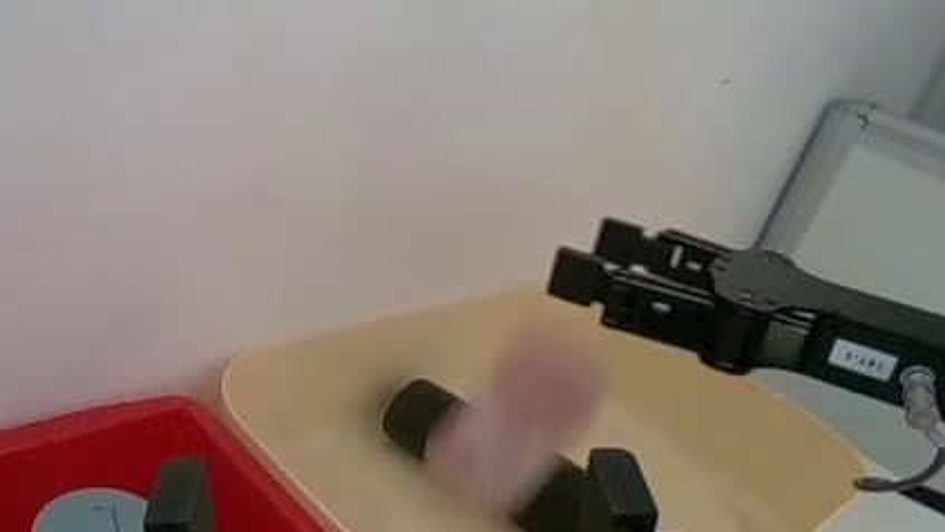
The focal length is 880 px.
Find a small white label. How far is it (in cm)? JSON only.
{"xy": [863, 358], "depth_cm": 31.5}
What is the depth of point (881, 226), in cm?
79.0
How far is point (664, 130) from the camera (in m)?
0.62
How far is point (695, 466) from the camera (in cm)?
61.1
